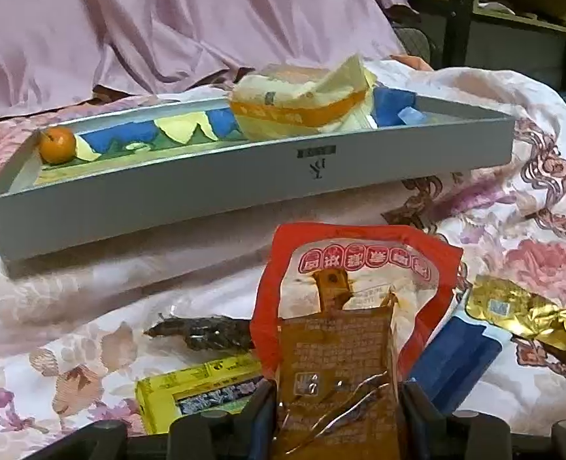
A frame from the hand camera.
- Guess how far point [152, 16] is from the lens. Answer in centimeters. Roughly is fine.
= 85
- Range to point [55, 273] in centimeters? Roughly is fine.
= 26
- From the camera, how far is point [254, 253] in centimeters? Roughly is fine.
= 33
